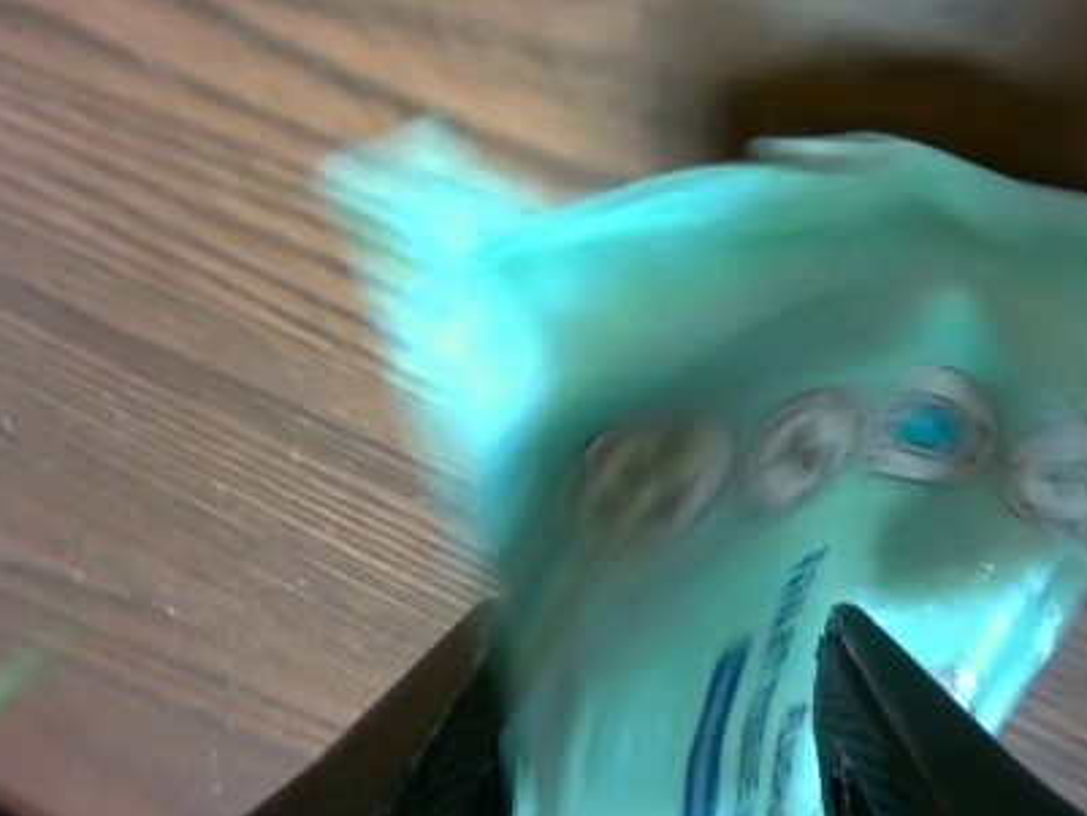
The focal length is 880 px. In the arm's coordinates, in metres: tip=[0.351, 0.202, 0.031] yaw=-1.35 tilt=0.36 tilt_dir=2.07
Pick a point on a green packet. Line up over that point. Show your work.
Green packet: pixel (795, 375)
Going straight down, the gripper lands at: (687, 598)
Offset right in the picture ~ 0.007 m
Offset up in the picture ~ 0.024 m
Picture right, in the arm's axes = (cos(yaw), sin(yaw)) = (cos(-1.35), sin(-1.35)) = (0.219, -0.976)
Picture up, in the arm's axes = (-sin(yaw), cos(yaw)) = (0.976, 0.219)
Move = offset right * picture right + offset up * picture up = 0.007 * (0.219, -0.976) + 0.024 * (0.976, 0.219) = (0.025, -0.002) m
New position = tip + move = (0.351, 0.202) + (0.025, -0.002) = (0.376, 0.200) m
Distance to move = sqrt(0.025**2 + (-0.002)**2) = 0.025 m
Already lined up (within 0.02 m)? 0.025 >= 0.02, so no
